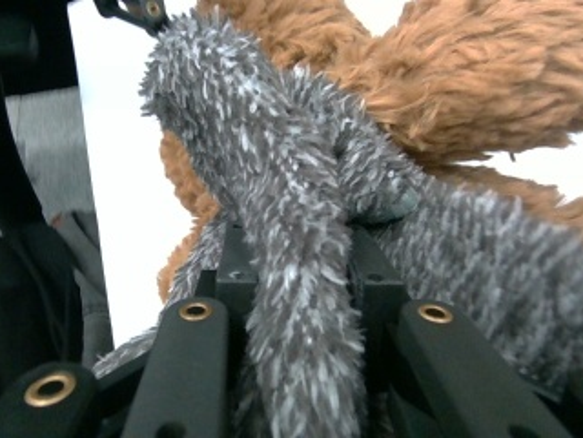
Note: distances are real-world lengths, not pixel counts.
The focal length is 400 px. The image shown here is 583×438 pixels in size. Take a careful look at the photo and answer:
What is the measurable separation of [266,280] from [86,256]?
33.5cm

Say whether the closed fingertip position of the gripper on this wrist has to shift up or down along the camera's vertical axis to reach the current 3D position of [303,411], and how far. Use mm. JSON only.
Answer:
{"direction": "down", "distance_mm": 22}

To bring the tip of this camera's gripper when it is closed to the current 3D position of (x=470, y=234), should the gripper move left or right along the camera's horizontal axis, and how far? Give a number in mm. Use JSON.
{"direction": "right", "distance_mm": 45}

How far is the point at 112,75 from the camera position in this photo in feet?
1.167

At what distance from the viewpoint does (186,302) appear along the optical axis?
0.235ft

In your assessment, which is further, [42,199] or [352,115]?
[42,199]

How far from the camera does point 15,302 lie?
27.2cm

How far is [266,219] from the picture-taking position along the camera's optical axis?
0.079 meters

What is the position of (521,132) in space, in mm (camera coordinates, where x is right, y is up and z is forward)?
(61, 23, 111)

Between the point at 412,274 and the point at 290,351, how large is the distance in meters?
0.047

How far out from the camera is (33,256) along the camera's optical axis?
1.103 ft

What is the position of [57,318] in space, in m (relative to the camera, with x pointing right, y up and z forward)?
(-0.181, -0.077, 0.289)

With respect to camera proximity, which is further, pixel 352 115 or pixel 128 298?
pixel 128 298

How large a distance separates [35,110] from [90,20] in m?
1.308

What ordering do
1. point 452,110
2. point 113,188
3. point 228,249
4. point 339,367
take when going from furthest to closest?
point 113,188
point 452,110
point 228,249
point 339,367

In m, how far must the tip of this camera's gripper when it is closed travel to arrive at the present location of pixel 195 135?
0.038

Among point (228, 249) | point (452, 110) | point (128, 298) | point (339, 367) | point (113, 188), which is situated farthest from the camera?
point (113, 188)

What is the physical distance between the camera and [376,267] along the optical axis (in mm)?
83

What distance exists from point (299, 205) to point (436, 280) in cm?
4.3

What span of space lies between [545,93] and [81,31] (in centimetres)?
45.6

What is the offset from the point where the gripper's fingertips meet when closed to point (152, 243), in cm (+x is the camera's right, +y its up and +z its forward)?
(-8.6, -0.9, 13.0)

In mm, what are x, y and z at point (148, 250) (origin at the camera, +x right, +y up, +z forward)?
(-89, -20, 239)

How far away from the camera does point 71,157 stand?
1285 millimetres

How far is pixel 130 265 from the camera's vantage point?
0.768ft

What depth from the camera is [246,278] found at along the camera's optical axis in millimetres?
77

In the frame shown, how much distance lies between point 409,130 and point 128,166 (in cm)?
22.6

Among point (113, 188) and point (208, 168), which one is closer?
point (208, 168)
